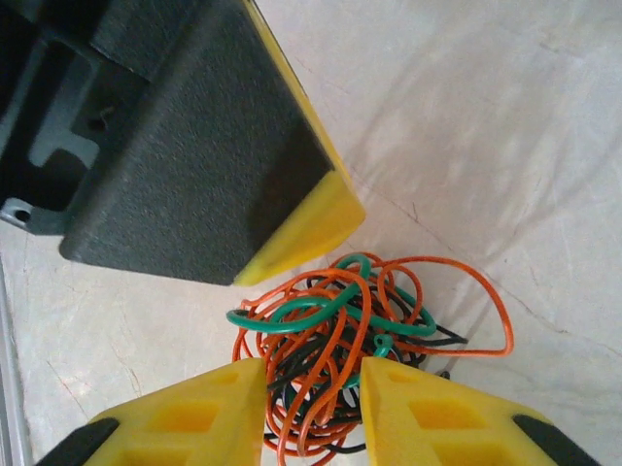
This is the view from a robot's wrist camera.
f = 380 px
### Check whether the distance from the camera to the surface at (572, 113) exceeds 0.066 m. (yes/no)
Yes

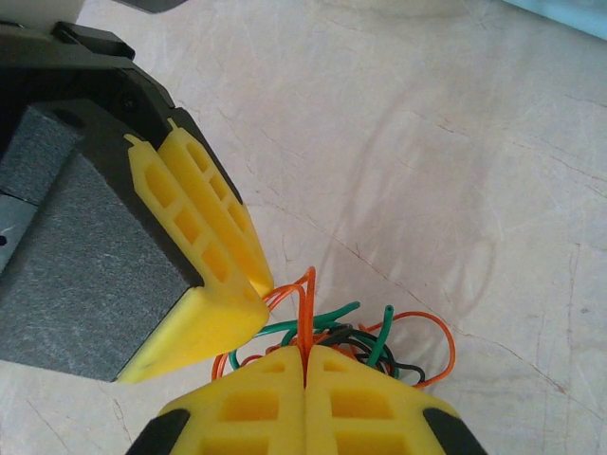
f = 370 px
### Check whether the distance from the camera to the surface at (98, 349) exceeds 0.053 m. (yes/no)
Yes

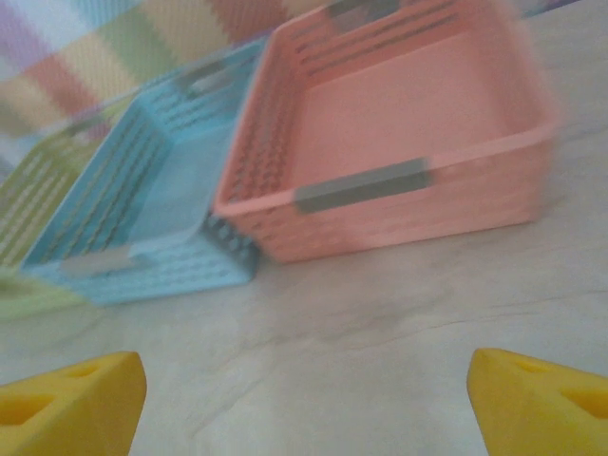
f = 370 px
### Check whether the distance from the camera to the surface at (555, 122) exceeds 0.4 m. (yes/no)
No

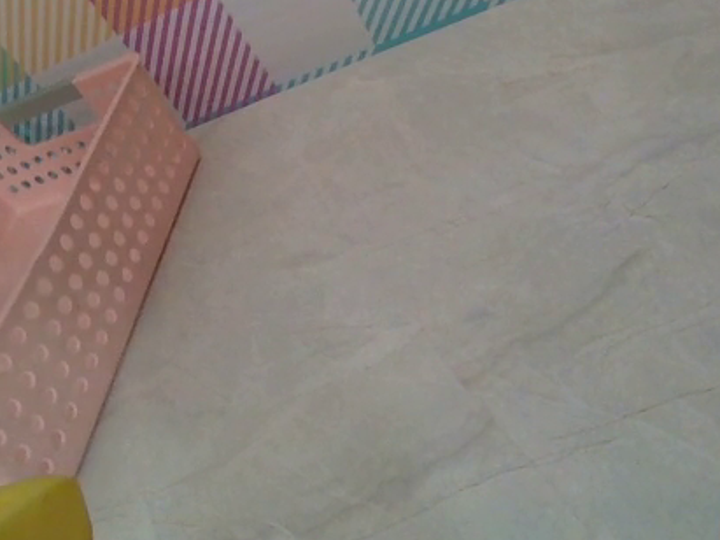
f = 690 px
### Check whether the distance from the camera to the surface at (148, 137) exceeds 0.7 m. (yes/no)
No

